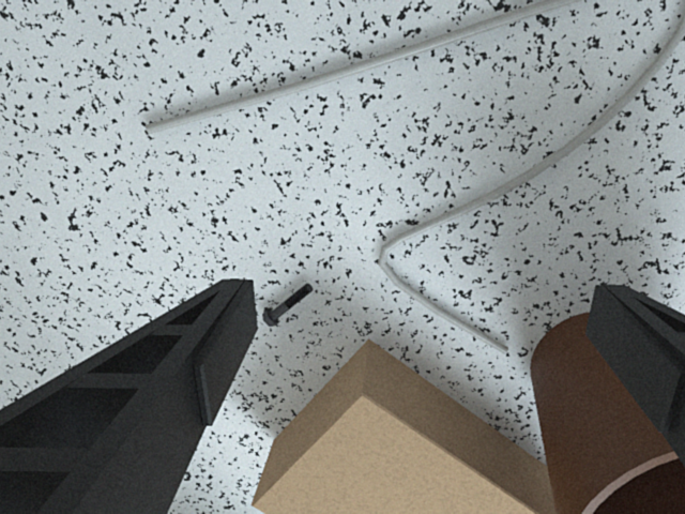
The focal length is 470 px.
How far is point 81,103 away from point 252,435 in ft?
0.622

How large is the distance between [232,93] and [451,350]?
0.526 feet

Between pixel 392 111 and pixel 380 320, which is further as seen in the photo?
pixel 380 320

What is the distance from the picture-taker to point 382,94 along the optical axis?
199 millimetres

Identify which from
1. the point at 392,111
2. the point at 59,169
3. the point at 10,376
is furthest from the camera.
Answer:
the point at 10,376

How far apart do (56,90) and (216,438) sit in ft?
0.639

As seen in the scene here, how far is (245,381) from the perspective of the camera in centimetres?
26.2

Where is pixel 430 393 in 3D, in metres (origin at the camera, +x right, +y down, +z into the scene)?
(0.046, 0.070, 0.239)

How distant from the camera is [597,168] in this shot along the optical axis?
0.198 meters

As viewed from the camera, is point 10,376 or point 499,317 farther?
point 10,376

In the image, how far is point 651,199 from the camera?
0.656 ft

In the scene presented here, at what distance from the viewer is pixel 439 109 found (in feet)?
0.649

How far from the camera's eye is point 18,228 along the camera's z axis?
243 mm

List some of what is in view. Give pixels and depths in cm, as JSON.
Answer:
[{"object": "bolt", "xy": [286, 305], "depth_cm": 23.5}, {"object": "box", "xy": [395, 452], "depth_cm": 21.2}, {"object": "cup", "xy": [602, 435], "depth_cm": 15.1}]

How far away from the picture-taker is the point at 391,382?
22.3 cm

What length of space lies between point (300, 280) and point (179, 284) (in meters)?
0.061

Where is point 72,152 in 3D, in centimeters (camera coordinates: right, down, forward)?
(-12.1, -4.7, 22.5)

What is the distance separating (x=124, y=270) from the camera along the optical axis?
0.804 ft
